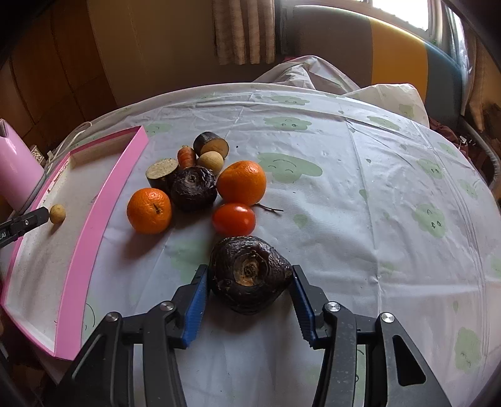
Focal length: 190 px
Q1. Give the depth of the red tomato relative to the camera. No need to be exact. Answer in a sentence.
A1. From the look of it, the red tomato is 5 inches from the camera.

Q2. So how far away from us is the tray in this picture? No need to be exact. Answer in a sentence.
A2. The image puts the tray at a depth of 7 inches.

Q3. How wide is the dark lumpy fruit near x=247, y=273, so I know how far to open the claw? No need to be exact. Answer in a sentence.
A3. The real-world width of the dark lumpy fruit near x=247, y=273 is close to 2 inches.

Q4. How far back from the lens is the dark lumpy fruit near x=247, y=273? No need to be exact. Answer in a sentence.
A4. The estimated depth of the dark lumpy fruit near x=247, y=273 from the camera is 4 inches.

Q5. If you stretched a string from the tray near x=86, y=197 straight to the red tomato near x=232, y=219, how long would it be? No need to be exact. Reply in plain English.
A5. Straight-line distance, the tray near x=86, y=197 to the red tomato near x=232, y=219: 8 inches.

